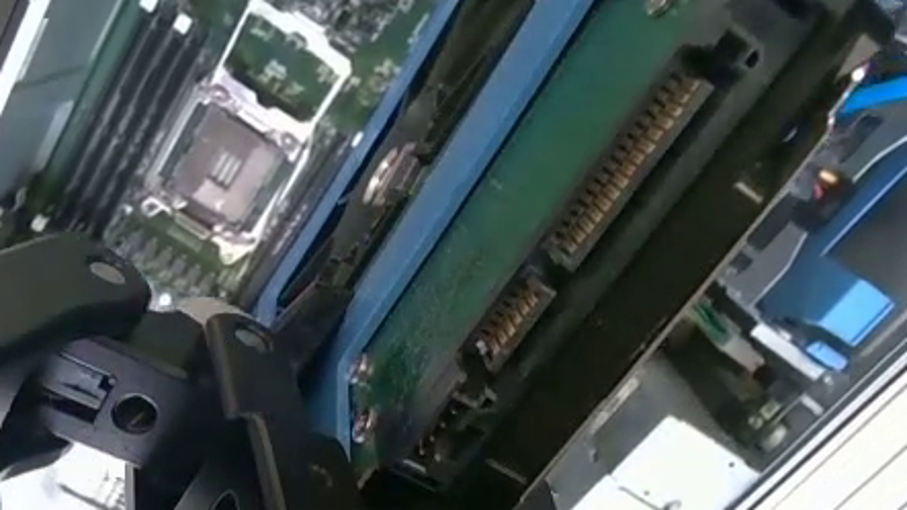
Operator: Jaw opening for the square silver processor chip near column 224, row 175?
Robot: 5.9 cm
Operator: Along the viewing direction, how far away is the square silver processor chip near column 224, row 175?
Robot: 50.2 cm
